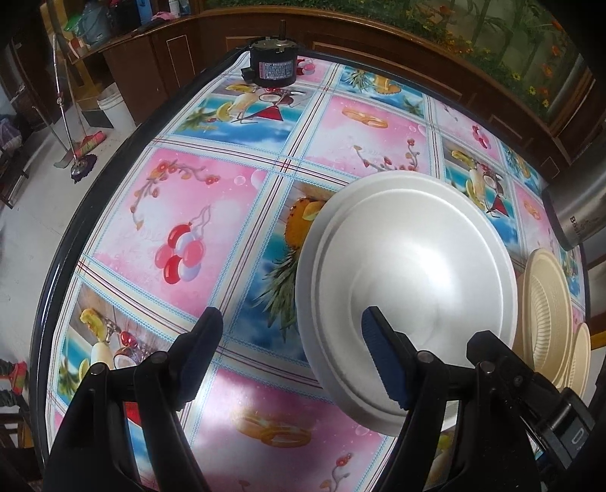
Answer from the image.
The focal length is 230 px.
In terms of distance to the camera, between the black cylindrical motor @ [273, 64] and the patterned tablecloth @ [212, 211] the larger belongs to the black cylindrical motor.
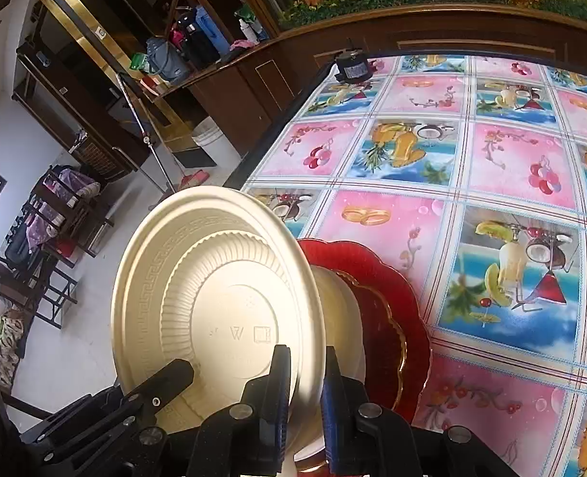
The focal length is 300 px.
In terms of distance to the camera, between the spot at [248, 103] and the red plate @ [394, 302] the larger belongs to the spot at [248, 103].
